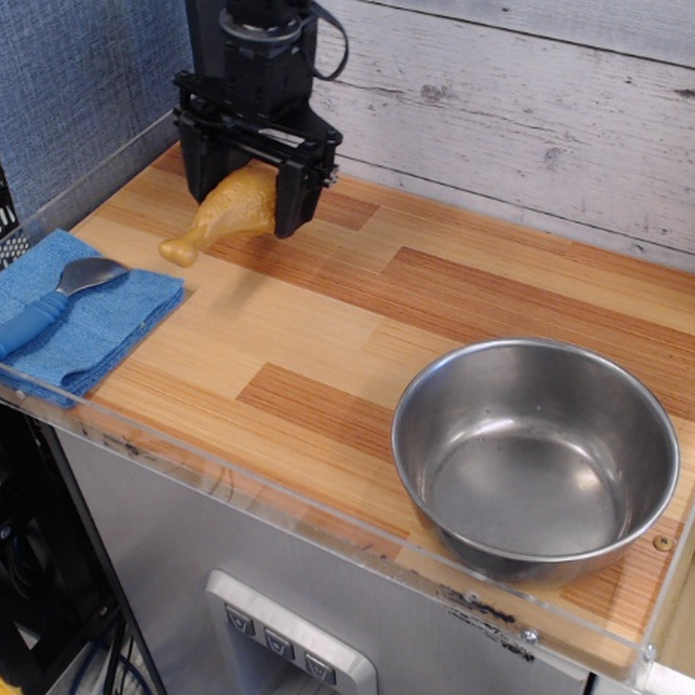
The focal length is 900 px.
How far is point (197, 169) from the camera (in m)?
0.499
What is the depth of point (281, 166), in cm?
46.8
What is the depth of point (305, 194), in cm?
47.6
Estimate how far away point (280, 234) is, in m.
0.499
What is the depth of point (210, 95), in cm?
47.3
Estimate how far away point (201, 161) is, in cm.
49.9
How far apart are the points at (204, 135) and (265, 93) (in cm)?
5.2
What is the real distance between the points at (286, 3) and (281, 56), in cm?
2.7
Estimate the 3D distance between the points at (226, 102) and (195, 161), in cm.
4.5
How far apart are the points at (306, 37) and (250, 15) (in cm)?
4.0
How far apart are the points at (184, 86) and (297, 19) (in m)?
0.074
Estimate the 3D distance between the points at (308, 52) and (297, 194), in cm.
7.4
